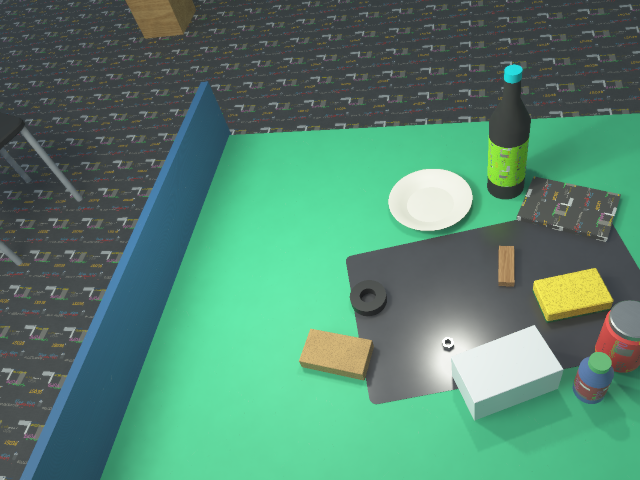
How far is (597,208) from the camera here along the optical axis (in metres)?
1.105

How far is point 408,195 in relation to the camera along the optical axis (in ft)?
4.069

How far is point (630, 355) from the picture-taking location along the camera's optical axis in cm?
85.9

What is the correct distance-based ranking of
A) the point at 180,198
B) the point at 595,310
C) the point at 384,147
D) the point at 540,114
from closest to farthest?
the point at 595,310
the point at 180,198
the point at 384,147
the point at 540,114

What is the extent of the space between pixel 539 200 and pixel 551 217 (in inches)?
1.96

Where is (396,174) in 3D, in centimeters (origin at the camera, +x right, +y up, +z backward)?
(17.9, 15.3, -129.6)

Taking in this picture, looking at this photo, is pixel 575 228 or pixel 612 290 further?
pixel 575 228

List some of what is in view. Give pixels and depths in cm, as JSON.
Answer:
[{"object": "plate", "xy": [430, 199], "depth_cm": 122.2}, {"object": "block", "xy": [506, 266], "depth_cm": 106.5}]

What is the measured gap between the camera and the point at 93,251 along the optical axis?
231.8 centimetres

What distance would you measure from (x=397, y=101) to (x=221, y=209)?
4.598ft

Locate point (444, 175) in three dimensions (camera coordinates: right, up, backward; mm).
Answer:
(278, 144, -1238)

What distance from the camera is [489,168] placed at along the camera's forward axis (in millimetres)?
1151

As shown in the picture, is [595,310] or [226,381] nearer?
[595,310]

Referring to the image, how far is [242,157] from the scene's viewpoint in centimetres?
144.9

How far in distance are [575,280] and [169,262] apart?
2.695 feet

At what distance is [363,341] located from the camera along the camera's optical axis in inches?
40.08

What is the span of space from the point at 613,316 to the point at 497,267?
10.48 inches

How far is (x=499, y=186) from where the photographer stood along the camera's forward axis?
45.64 inches
